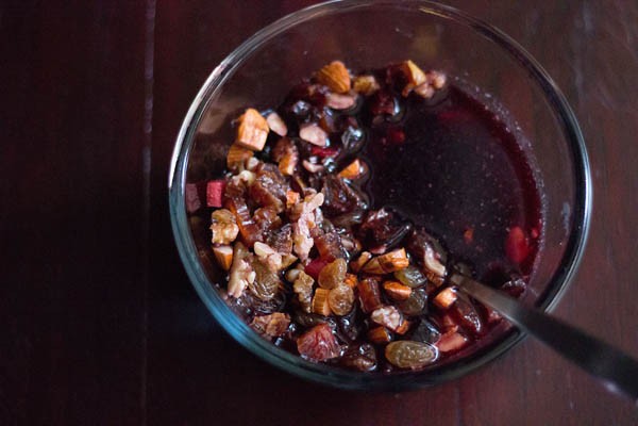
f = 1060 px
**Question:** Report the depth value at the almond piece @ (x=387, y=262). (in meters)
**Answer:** The camera is 0.341 m from the almond piece @ (x=387, y=262).

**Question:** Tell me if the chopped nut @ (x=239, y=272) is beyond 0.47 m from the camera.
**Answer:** no

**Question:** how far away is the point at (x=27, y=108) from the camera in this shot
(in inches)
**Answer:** Its depth is about 15.0 in.

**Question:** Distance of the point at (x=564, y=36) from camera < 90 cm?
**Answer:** yes

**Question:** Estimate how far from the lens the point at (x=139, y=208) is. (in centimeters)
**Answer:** Looks like 36.6 cm.

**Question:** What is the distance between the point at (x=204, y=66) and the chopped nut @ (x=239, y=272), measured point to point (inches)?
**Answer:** My estimate is 3.2 in.

